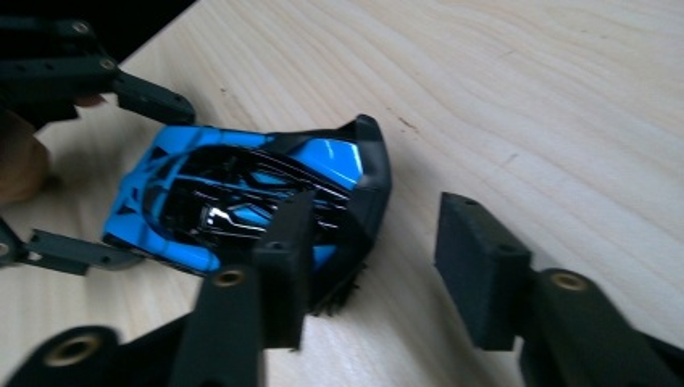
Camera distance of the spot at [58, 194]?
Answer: 22.9 cm.
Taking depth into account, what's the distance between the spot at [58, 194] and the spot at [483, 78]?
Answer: Just about 26.4 cm.
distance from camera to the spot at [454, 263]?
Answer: I'd estimate 8.7 cm.
